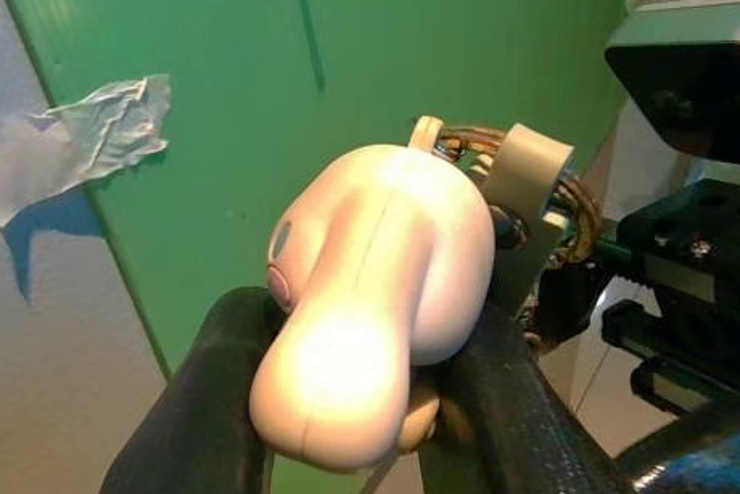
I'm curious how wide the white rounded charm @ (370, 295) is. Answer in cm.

2.5 cm

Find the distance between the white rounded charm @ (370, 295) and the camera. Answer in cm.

6.8 cm

